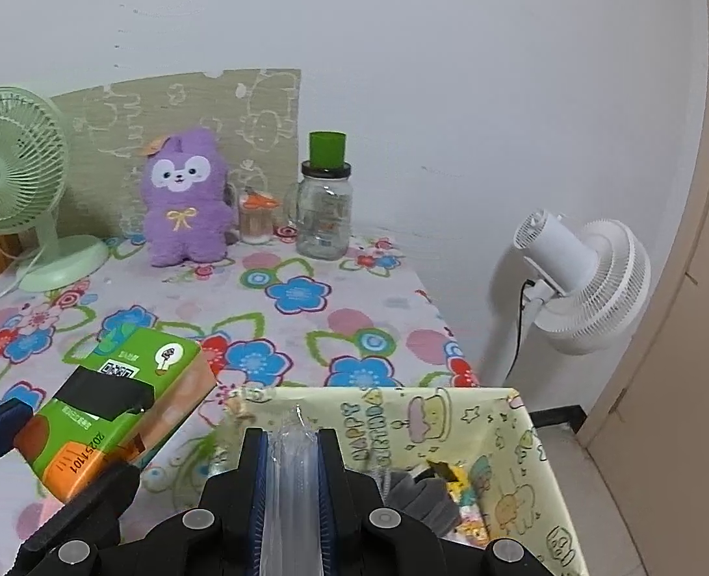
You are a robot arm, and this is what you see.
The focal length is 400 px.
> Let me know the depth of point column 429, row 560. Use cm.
6.2 centimetres.
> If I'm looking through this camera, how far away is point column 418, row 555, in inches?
2.5 inches.
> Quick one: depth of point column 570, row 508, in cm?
100.8 centimetres.
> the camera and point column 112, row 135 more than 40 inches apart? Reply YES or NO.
NO.
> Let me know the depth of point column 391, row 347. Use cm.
44.1 centimetres.
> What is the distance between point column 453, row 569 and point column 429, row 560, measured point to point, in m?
0.007 metres.
